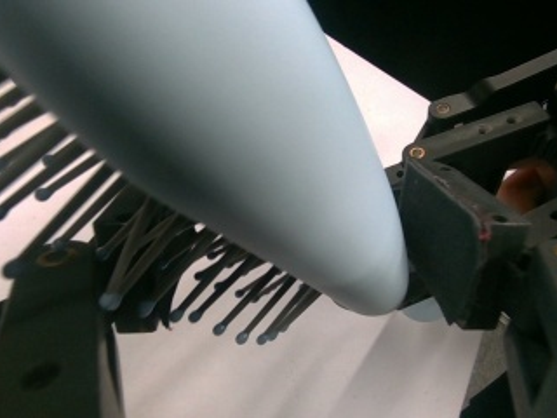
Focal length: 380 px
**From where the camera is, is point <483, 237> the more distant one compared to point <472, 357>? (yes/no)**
no

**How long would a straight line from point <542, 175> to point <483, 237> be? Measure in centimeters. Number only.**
9.1

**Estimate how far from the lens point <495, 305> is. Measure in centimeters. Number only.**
8.9

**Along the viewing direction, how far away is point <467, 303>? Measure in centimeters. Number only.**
8.9

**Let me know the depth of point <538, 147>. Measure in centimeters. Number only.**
13.5

